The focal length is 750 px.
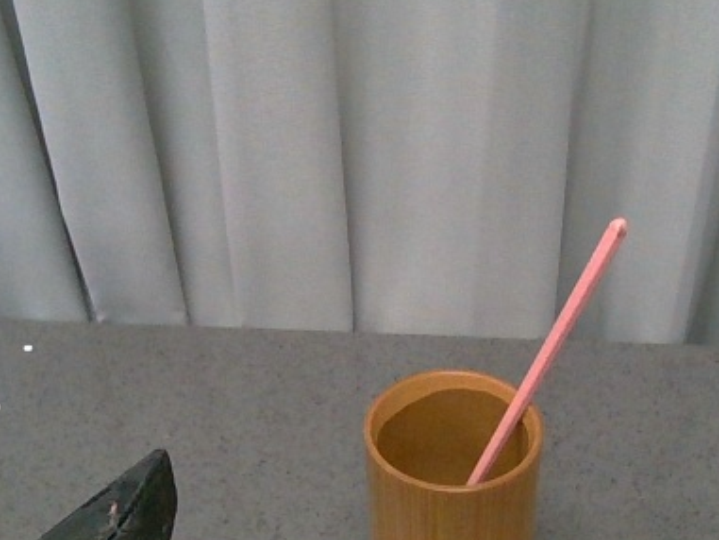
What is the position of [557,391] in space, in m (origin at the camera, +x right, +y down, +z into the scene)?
(0.150, 0.092, 0.556)

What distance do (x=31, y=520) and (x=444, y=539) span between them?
286 mm

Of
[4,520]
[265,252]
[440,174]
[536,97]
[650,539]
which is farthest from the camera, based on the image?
[265,252]

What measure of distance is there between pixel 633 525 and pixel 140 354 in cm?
39.7

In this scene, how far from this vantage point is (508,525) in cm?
32.5

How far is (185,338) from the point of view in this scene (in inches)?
25.06

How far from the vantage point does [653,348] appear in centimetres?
60.2

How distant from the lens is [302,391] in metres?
0.57

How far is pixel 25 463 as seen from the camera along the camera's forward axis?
0.51 meters

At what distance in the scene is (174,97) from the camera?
0.58 metres

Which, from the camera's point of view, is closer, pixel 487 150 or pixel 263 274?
pixel 487 150

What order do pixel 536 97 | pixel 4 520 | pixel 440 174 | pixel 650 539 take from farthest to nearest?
pixel 440 174 → pixel 536 97 → pixel 4 520 → pixel 650 539

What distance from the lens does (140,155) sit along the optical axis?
0.58 metres

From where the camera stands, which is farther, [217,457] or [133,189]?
[133,189]

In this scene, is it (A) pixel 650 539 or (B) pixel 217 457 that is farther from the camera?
(B) pixel 217 457

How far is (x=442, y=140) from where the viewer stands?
55.4 cm

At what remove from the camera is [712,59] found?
0.50 meters

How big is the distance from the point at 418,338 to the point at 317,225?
0.418ft

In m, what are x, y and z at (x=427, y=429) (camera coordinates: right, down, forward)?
(0.035, 0.081, 0.378)

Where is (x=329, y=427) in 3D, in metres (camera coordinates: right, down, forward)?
(-0.021, 0.112, 0.532)

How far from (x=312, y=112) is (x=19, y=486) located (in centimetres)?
31.8

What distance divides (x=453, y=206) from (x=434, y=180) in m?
0.03

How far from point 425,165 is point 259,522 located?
0.923 ft
